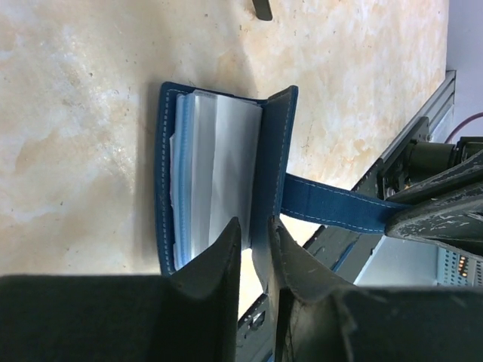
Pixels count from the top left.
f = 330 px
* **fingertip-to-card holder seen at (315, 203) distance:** 3.0 cm
